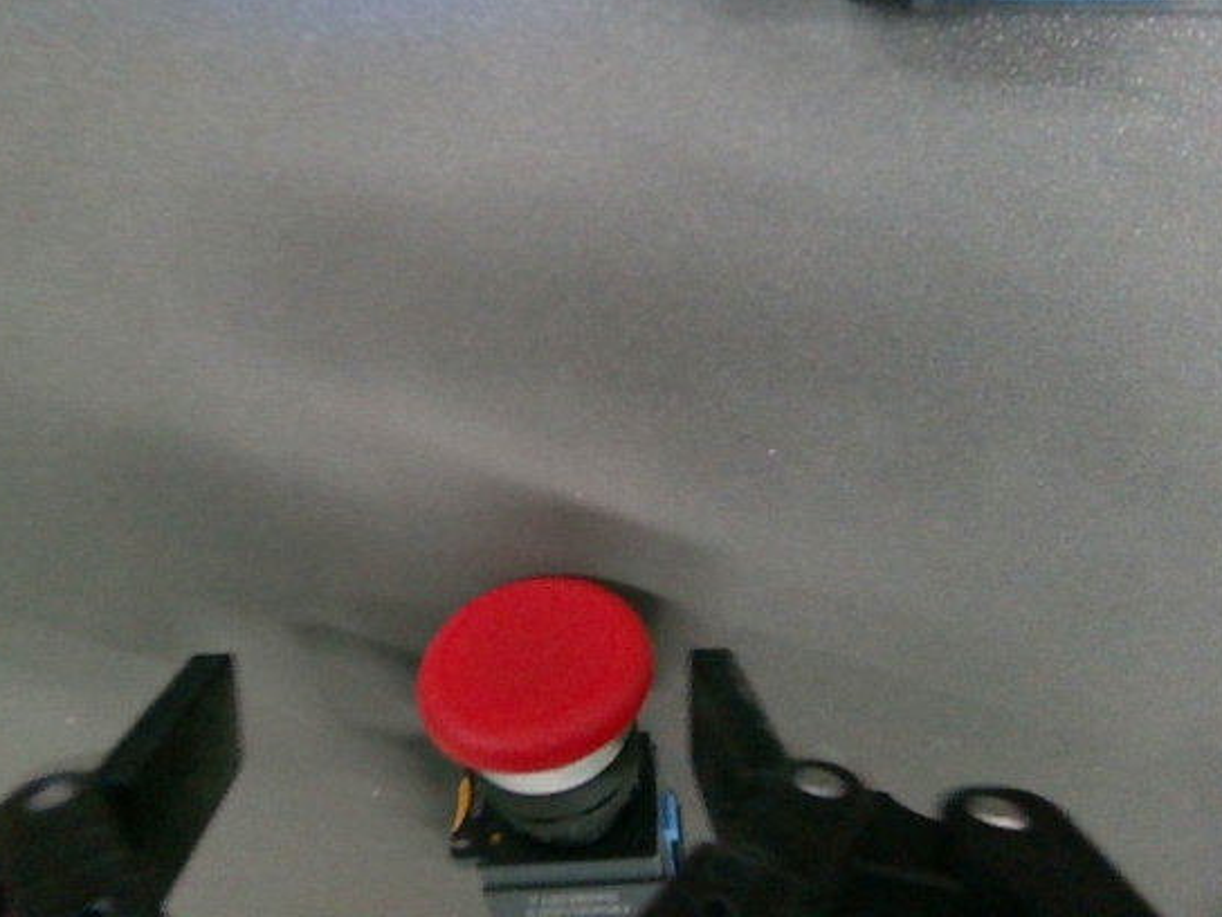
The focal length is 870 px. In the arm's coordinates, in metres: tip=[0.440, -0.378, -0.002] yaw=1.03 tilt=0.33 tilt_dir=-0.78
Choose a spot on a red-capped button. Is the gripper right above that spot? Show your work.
Red-capped button: at (537, 673)
Where the gripper would land: (466, 716)
Error right in the image ≈ 0.015 m
Error up in the image ≈ 0.027 m
Image right, in the arm's axes = (cos(yaw), sin(yaw)) = (cos(1.03), sin(1.03)) = (0.515, 0.857)
Image up, in the arm's axes = (-sin(yaw), cos(yaw)) = (-0.857, 0.515)
Move = error right × image right + error up × image up = 0.015 × (0.515, 0.857) + 0.027 × (-0.857, 0.515) = (-0.015, 0.027) m
Target = tip + move = (0.440, -0.378) + (-0.015, 0.027) = (0.425, -0.351) m
Length of the move = √((-0.015)² + 0.027²) = 0.031 m
Lined up (within 0.02 m)? 0.031 ≥ 0.02, so no
